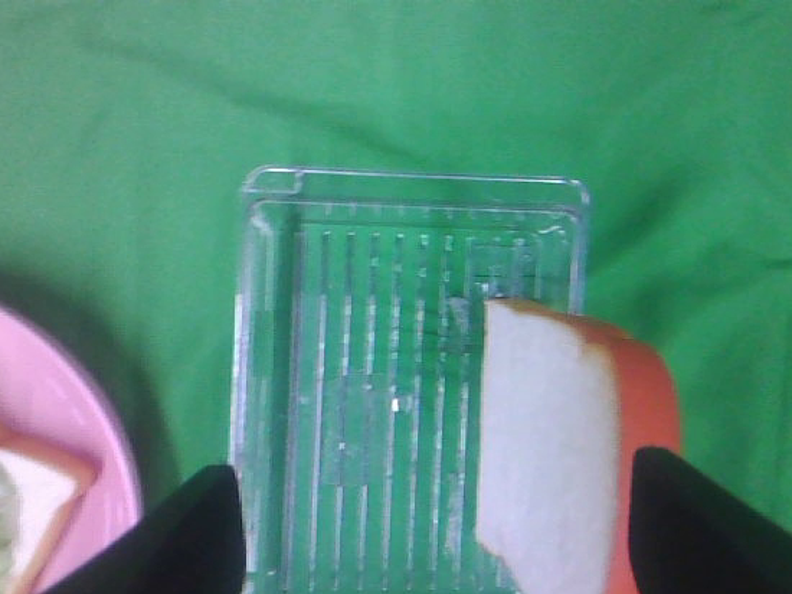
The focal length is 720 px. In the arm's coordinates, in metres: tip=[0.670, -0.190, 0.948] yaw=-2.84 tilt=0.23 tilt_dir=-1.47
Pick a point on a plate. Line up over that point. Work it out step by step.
Plate: at (25, 381)
Where the gripper would land: (393, 320)
Gap right in the picture ≈ -0.159 m
Gap up in the picture ≈ -0.025 m
Picture right, in the arm's axes = (cos(yaw), sin(yaw)) = (cos(-2.84), sin(-2.84)) = (-0.955, -0.297)
Picture up, in the arm's axes = (-sin(yaw), cos(yaw)) = (0.297, -0.955)
Move = gap right * picture right + gap up * picture up = -0.159 * (-0.955, -0.297) + (-0.025) * (0.297, -0.955) = (0.144, 0.071) m
New position = tip + move = (0.670, -0.190) + (0.144, 0.071) = (0.814, -0.119) m
Distance to move = sqrt(0.144^2 + 0.071^2) = 0.161 m
Lined up before the move (within 0.02 m)? 0.161 >= 0.02, so no
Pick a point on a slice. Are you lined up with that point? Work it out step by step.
Slice: at (578, 395)
Where the gripper would land: (393, 320)
Gap right in the picture ≈ 0.055 m
Gap up in the picture ≈ -0.008 m
Picture right, in the arm's axes = (cos(yaw), sin(yaw)) = (cos(-2.84), sin(-2.84)) = (-0.955, -0.297)
Picture up, in the arm's axes = (-sin(yaw), cos(yaw)) = (0.297, -0.955)
Move = gap right * picture right + gap up * picture up = 0.055 * (-0.955, -0.297) + (-0.008) * (0.297, -0.955) = (-0.055, -0.009) m
New position = tip + move = (0.670, -0.190) + (-0.055, -0.009) = (0.615, -0.199) m
Distance to move = sqrt((-0.055)^2 + (-0.009)^2) = 0.056 m
Lined up (within 0.02 m)? 0.056 >= 0.02, so no
